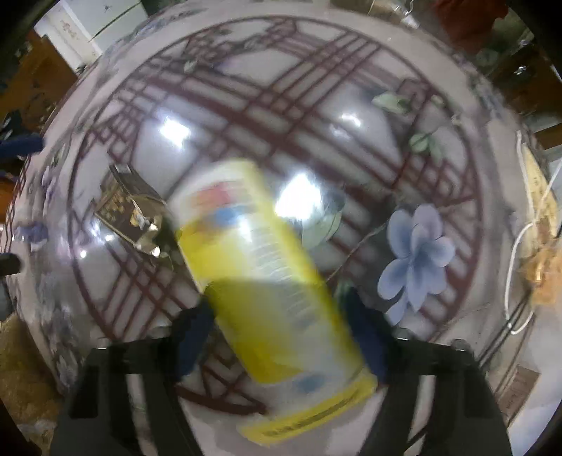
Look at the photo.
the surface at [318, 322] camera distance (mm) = 80
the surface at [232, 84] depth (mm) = 153
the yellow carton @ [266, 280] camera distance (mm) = 81
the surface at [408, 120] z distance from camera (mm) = 148
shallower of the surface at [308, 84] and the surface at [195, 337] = surface at [195, 337]
